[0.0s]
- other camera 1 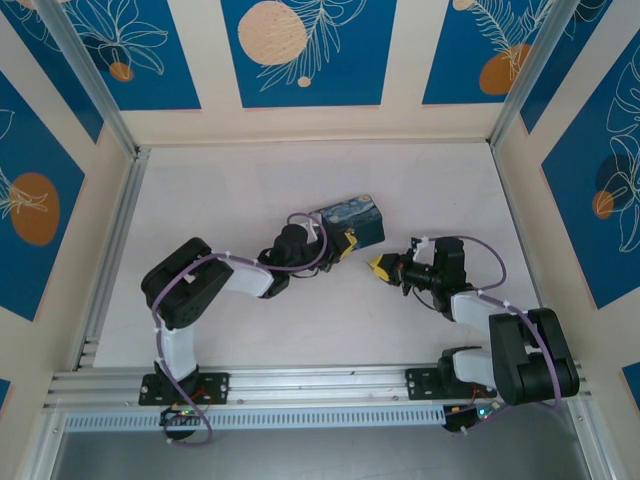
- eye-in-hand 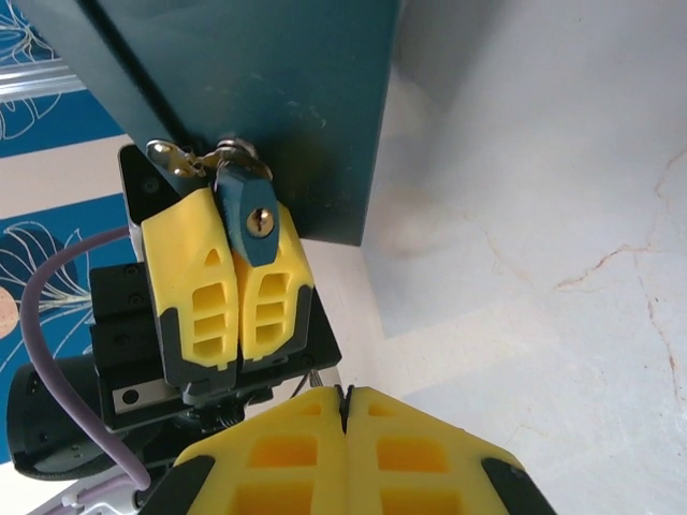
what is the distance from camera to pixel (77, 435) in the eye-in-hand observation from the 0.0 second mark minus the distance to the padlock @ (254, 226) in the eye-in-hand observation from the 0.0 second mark About 9.3 cm
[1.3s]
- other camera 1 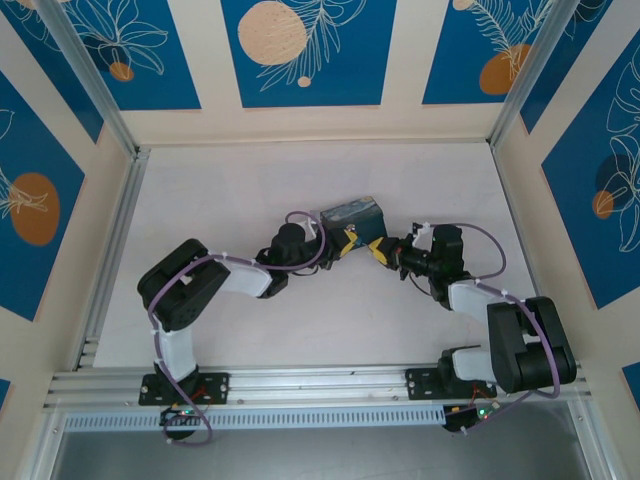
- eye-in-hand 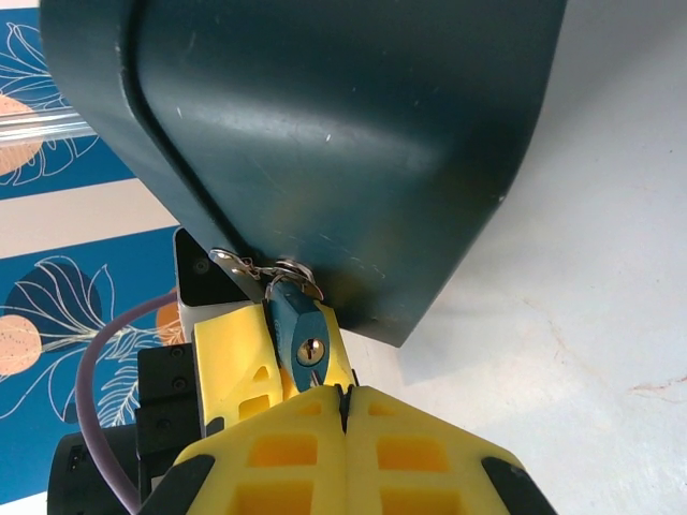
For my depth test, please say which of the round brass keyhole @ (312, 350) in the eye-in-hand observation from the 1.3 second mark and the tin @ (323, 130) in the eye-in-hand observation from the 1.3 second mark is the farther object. The round brass keyhole
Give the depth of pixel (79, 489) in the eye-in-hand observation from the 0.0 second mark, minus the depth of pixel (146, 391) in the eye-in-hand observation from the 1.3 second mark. 12.6 cm
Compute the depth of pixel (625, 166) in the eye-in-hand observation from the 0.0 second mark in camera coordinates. About 11.9 cm
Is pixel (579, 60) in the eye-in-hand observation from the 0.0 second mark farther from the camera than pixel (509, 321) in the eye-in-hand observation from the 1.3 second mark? No
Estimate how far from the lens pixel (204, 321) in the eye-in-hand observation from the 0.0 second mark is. About 13.9 cm
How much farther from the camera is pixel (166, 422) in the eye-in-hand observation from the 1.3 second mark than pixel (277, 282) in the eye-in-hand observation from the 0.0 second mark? 3.2 cm
